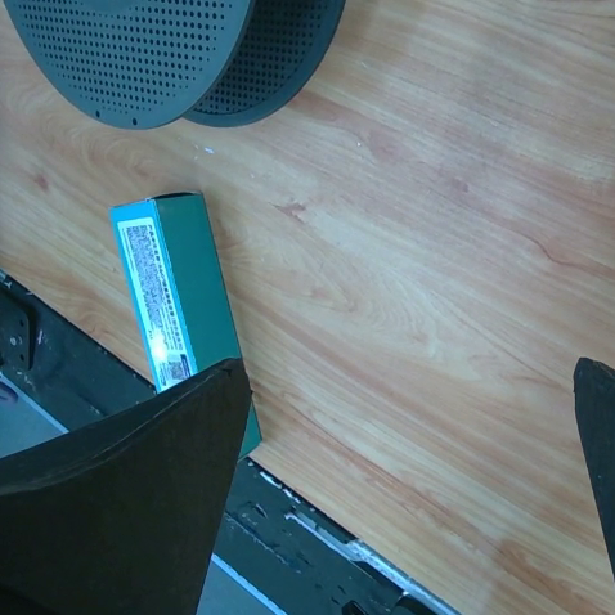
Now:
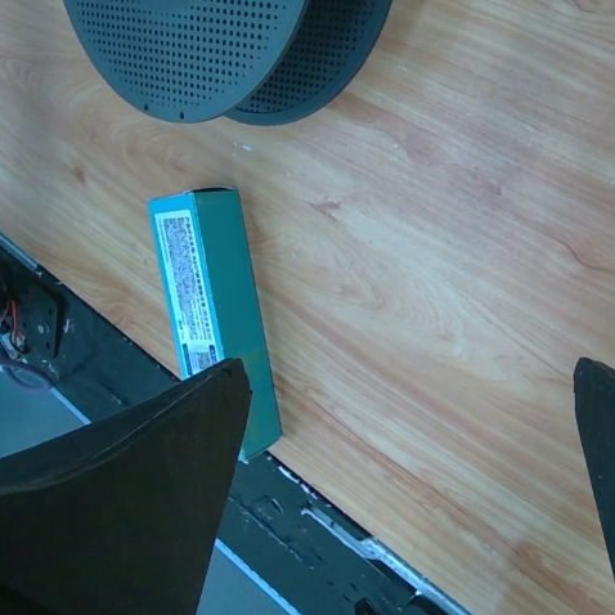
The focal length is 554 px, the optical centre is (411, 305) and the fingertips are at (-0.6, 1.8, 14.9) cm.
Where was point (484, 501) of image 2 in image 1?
[466, 501]
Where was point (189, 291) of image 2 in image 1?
[157, 300]
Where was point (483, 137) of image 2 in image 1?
[446, 132]
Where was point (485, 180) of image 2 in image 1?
[451, 177]
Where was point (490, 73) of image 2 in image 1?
[451, 67]
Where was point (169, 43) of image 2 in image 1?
[115, 46]
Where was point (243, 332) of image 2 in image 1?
[215, 339]
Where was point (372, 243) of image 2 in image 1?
[340, 245]
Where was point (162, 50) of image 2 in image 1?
[110, 54]
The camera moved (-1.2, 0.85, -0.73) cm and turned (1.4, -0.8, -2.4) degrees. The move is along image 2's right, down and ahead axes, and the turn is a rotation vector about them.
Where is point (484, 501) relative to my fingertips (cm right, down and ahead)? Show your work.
Match in image 1: (466, 501)
Lens distortion: small
Corrected for the turn = (466, 501) rotated by (-1.4, 0.8, 2.4) degrees = (466, 519)
Parallax in x = 466 − 484 = -18 px
Pixels from centre = 466 − 411 = 55 px
Depth = (focal length × move right − pixels from centre × move ahead) ÷ parallax = (554 × (-1.2) − 55 × (-0.73)) ÷ (-18) = (-664.8 − (-40.15)) ÷ (-18) = -624.65 ÷ (-18) = 34.7 cm
Right of the camera = (x − centre x) × depth ÷ focal length = (484 − 411) × 34.7 ÷ 554 = 4.6 cm
Down from the camera = (y − centre y) × depth ÷ focal length = (501 − 305) × 34.7 ÷ 554 = 12.3 cm
From the fingertips = (right, down, depth) − fingertips = (4.6, 12.3, 34.7) − (-0.6, 1.8, 14.9) = (5.2, 10.5, 19.8) cm
Would closing now pinch that exact spot? no
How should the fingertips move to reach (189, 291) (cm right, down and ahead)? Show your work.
Match in image 1: (157, 300)
Lens distortion: small
Corrected for the turn = (157, 300) rotated by (-1.4, 0.8, 2.4) degrees = (166, 303)
Parallax in x = 166 − 189 = -23 px
Pixels from centre = 166 − 411 = -245 px
Depth = (focal length × move right − pixels from centre × move ahead) ÷ parallax = (554 × (-1.2) − (-245) × (-0.73)) ÷ (-23) = (-664.8 − 178.85) ÷ (-23) = -843.65 ÷ (-23) = 36.7 cm
Right of the camera = (x − centre x) × depth ÷ focal length = (189 − 411) × 36.7 ÷ 554 = -14.7 cm
Down from the camera = (y − centre y) × depth ÷ focal length = (291 − 305) × 36.7 ÷ 554 = -0.9 cm
From the fingertips = (right, down, depth) − fingertips = (-14.7, -0.9, 36.7) − (-0.6, 1.8, 14.9) = (-14.1, -2.7, 21.8) cm
Would closing now pinch that exact spot? no
